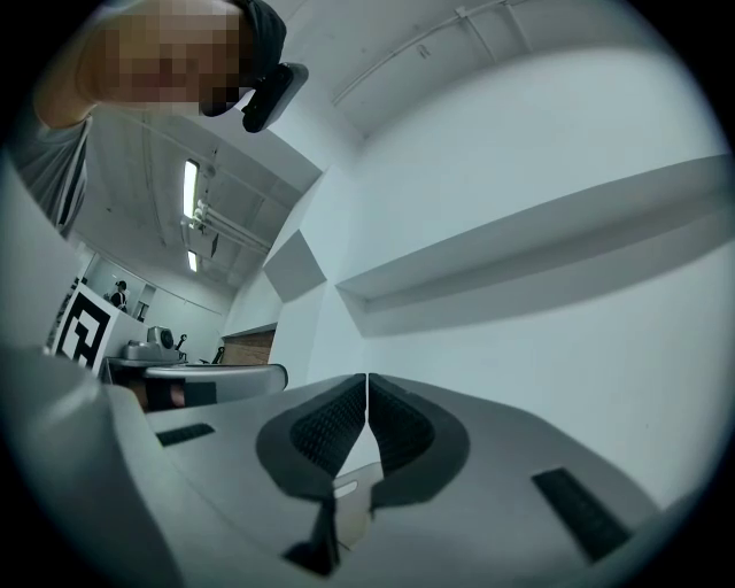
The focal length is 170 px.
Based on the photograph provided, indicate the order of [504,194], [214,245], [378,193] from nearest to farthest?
[504,194] < [378,193] < [214,245]

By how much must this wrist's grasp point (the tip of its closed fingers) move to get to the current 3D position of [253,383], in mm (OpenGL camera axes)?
(-75, -12, 3)

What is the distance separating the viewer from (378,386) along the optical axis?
0.307ft

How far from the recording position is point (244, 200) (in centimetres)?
205.5

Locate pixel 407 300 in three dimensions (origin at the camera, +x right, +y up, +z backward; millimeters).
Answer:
(126, -25, -534)

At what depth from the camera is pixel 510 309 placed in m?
0.323

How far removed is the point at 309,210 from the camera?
568 mm

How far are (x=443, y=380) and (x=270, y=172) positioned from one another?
2.469m

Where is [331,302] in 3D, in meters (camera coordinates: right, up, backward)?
(-0.113, -0.032, -0.540)

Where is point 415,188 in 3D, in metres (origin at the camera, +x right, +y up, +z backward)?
(0.148, 0.318, -0.476)

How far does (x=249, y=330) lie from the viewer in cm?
146.4

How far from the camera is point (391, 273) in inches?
18.66

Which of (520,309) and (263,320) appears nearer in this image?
(520,309)

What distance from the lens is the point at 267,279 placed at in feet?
5.354

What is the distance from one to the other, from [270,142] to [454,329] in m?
1.119

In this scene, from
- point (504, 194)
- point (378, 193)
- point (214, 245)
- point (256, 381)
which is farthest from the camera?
point (214, 245)

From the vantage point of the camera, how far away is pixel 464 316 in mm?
394

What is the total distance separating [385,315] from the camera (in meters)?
0.571

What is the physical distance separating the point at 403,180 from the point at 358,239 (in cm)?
26.5

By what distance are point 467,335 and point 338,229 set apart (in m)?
0.570

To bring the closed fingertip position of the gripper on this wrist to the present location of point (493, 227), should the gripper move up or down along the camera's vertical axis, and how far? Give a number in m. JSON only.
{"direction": "up", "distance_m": 0.179}

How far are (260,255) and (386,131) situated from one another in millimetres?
3043

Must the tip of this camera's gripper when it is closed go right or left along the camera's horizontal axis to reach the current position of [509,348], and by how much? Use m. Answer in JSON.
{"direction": "right", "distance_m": 0.308}

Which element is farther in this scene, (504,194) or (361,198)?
(361,198)

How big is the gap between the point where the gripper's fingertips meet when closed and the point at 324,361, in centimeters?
40.6

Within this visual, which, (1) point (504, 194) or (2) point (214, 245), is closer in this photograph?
(1) point (504, 194)

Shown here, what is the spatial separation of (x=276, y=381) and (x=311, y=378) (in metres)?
0.356
